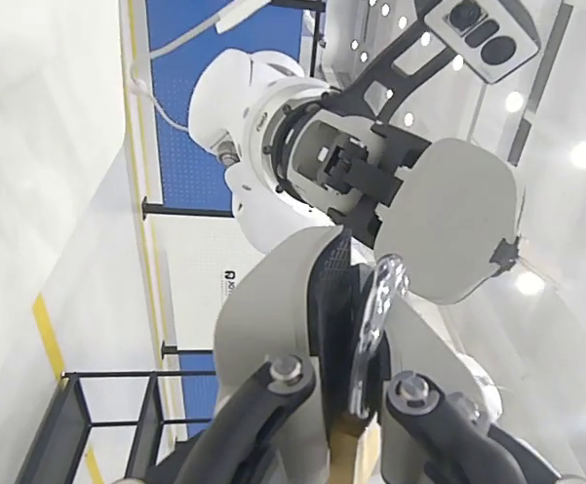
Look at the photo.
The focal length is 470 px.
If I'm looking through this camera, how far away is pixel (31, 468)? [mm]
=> About 1839 mm
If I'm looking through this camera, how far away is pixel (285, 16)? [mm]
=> About 2815 mm
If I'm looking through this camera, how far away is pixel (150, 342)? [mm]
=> About 4070 mm
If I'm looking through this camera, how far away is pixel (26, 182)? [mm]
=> About 393 mm
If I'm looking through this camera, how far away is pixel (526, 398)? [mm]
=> About 5098 mm
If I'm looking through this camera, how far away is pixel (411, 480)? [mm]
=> About 86 mm
